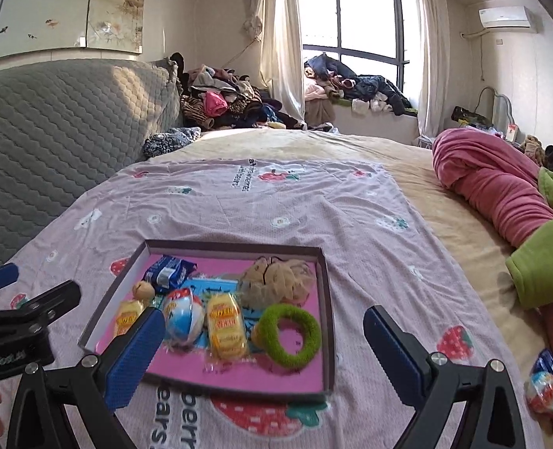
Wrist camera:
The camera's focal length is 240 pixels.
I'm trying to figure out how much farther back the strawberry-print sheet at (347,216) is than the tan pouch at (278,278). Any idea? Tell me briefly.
Looks like 210 mm.

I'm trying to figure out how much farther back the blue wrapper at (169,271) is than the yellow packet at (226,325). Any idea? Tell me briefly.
Looks like 74 mm.

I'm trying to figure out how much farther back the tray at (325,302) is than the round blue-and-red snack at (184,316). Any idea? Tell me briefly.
Looks like 63 mm.

